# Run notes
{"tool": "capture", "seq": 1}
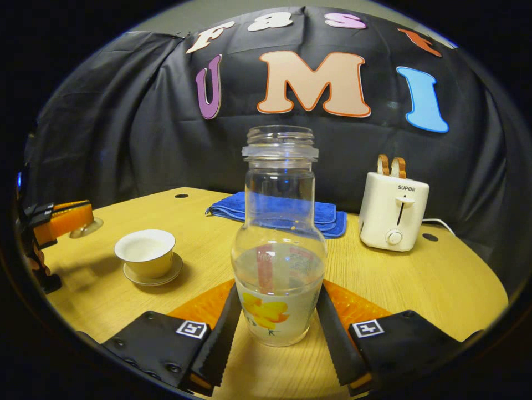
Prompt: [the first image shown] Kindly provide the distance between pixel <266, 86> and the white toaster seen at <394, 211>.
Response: 61.7 cm.

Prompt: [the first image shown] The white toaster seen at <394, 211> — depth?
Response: 27.4 cm.

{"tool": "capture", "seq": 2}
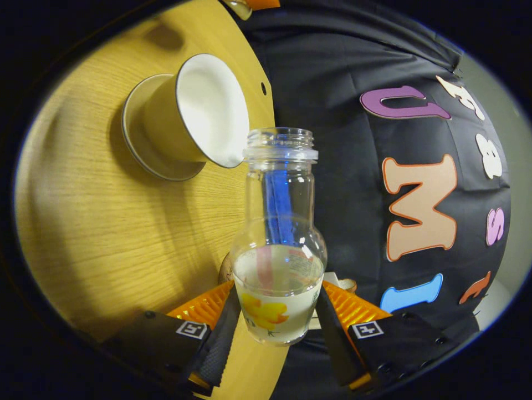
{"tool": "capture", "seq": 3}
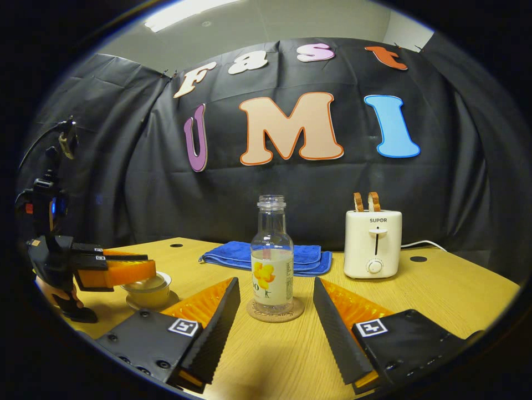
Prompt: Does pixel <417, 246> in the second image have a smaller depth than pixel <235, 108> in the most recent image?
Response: Yes.

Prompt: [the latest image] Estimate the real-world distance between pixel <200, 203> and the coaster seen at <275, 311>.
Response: 69.4 cm.

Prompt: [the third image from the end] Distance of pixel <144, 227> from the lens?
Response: 38.3 cm.

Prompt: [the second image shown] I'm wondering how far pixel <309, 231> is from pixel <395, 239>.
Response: 55.6 cm.

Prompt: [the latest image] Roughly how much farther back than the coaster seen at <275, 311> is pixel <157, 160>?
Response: 71.7 cm.

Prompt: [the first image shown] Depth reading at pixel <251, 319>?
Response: 10.5 cm.

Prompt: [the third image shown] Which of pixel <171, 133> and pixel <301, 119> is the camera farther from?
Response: Pixel <171, 133>.

